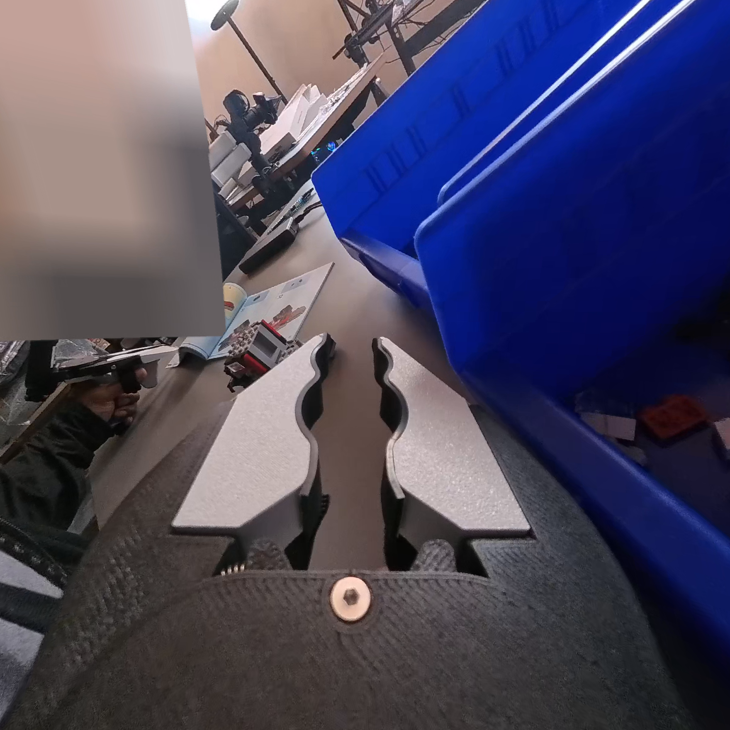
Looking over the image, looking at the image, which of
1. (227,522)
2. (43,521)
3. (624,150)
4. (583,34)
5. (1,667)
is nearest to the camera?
(227,522)

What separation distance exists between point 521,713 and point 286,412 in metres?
0.07

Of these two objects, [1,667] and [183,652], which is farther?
[1,667]

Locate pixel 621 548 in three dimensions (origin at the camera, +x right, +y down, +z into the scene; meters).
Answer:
(0.059, 0.042, 0.079)

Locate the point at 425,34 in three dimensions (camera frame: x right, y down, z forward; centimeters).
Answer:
(47.4, -261.9, 271.6)

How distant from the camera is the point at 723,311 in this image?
13.6 centimetres

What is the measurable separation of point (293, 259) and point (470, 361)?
444 millimetres

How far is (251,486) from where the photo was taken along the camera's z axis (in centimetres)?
7.0

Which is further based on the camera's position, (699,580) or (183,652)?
(699,580)

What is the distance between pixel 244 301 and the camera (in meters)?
0.53

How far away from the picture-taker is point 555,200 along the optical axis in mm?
108

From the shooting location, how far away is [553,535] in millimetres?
65

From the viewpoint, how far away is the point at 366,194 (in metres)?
0.30

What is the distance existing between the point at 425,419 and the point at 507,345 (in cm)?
5.9

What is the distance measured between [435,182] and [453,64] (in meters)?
0.08

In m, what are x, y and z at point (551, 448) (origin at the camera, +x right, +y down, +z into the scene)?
(0.052, 0.024, 0.095)

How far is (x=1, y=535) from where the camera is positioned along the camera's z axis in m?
0.20

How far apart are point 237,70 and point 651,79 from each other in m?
5.50

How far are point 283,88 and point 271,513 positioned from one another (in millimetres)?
5278

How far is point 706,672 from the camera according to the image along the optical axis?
9.1 centimetres

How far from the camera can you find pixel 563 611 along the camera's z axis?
0.05 meters

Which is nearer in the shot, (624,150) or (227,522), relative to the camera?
(227,522)

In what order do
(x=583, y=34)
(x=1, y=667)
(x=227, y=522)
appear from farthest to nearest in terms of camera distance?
(x=583, y=34) > (x=1, y=667) > (x=227, y=522)
